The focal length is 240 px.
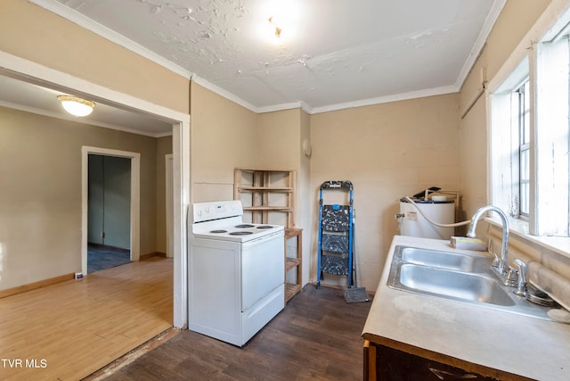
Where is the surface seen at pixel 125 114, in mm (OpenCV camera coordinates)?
(-2263, -1072, 3391)

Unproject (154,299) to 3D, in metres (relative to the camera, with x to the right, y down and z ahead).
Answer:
(-1.54, 1.28, 2.82)

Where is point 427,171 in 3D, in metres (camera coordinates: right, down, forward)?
(1.64, -0.22, 2.76)

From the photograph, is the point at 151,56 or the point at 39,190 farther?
the point at 39,190

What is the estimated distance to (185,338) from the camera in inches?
82.0

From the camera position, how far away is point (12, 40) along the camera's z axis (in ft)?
4.14

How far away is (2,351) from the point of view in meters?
1.88

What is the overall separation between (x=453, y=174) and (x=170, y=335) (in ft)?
10.7

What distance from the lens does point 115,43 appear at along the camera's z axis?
1.71 metres

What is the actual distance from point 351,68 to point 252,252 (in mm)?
1886

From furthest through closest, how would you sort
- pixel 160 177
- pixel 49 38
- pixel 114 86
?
pixel 160 177 > pixel 114 86 > pixel 49 38

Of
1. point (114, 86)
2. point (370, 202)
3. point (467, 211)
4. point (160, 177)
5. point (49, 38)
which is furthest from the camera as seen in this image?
point (160, 177)

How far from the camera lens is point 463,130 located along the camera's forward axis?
2.49m

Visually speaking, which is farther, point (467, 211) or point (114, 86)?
point (467, 211)

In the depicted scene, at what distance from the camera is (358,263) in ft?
10.1

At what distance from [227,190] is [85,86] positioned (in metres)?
1.54

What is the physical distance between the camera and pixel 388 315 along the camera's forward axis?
79cm

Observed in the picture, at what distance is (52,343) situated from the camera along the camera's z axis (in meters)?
1.98

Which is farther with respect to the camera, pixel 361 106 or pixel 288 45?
pixel 361 106

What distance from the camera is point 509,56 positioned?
129 cm

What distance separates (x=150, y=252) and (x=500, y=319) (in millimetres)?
5102

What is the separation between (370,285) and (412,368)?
258 centimetres

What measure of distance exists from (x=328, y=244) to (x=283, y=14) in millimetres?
2461
